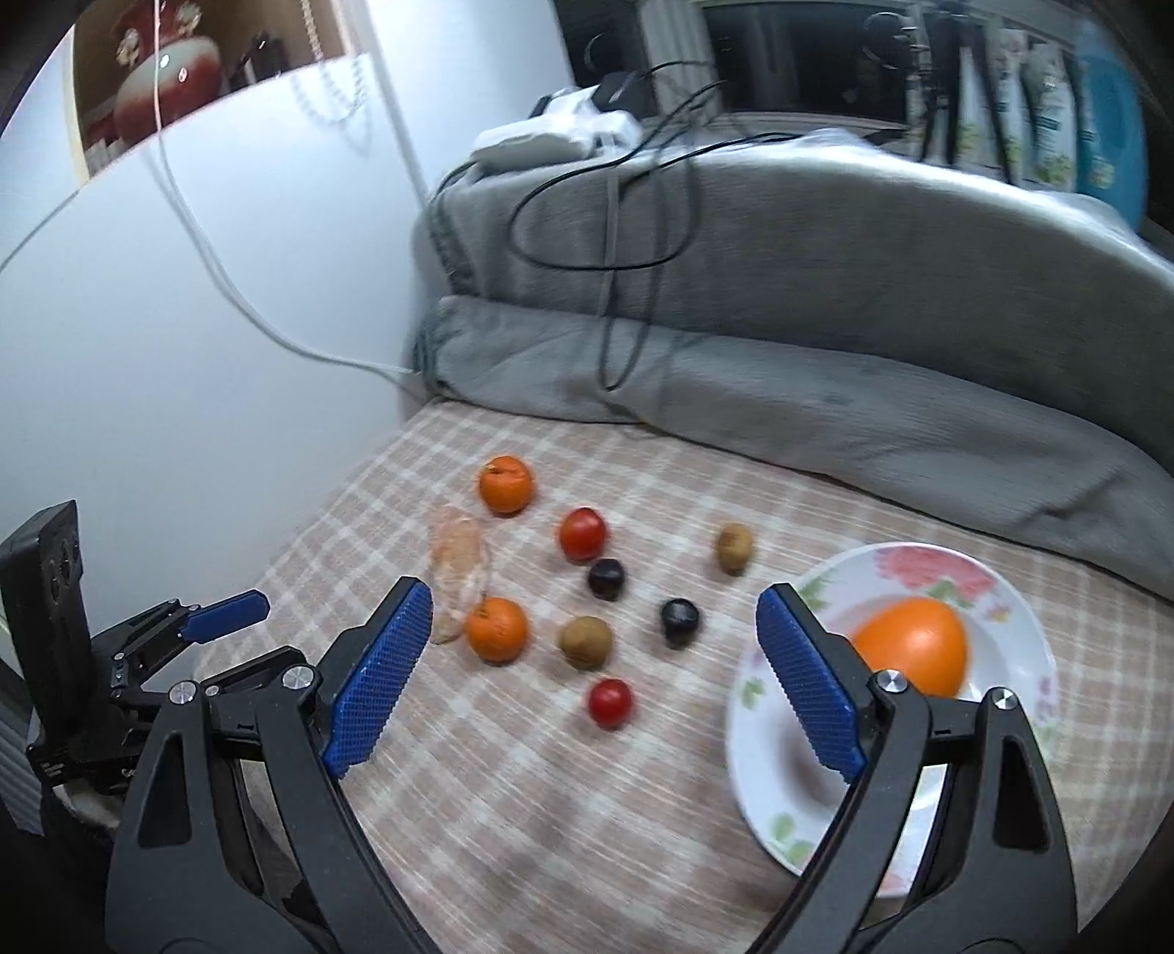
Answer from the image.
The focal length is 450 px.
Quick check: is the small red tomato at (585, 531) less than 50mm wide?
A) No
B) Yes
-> B
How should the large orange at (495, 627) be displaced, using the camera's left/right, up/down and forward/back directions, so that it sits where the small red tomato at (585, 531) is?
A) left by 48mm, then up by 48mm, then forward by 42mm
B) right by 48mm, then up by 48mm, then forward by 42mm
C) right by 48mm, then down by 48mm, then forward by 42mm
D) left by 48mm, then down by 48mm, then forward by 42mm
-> B
